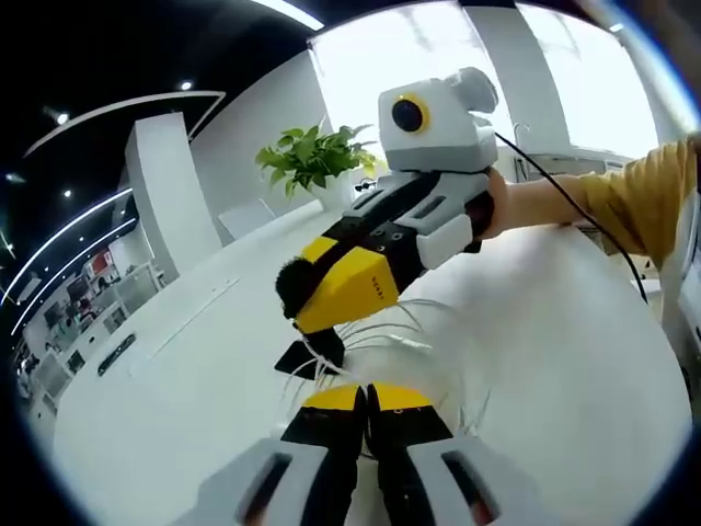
Comparing how far the surface at [274, 113] and the potted plant located at [318, 160] are from the camera, the nearer is the potted plant located at [318, 160].
Along the camera's viewing axis, the surface at [422, 298] is 207 mm out.
The camera is separated from the surface at [502, 156] by 1592 mm.
Relative to the camera, the surface at [228, 114] sits at a depth of 2173 mm.
